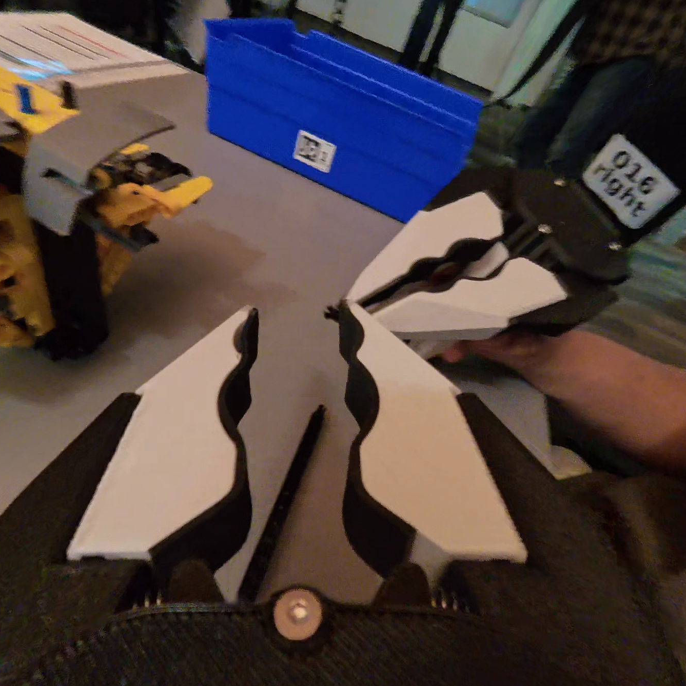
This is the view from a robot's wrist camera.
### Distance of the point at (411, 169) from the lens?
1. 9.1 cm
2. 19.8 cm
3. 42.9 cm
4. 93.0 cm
3

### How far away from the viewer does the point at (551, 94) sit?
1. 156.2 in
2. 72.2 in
2

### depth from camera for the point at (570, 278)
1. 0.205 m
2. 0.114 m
1

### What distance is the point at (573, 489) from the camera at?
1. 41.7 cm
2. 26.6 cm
2

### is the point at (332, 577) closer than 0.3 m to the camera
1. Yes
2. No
1

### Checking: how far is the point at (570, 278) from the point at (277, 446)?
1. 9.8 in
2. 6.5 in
2

